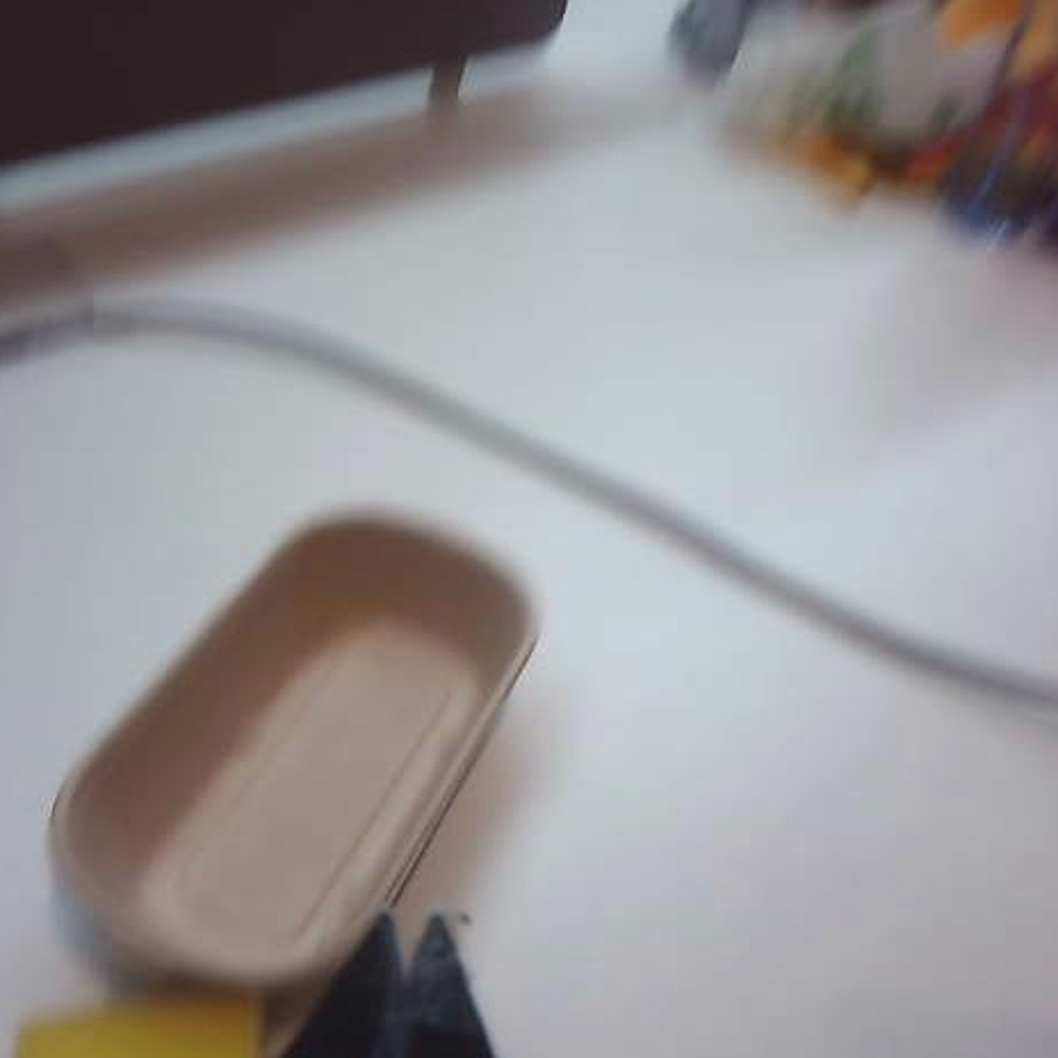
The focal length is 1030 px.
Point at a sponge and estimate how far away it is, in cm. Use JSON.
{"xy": [135, 1052], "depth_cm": 30.1}
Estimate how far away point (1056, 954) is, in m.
0.377
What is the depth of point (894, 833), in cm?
40.5
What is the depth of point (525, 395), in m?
0.560
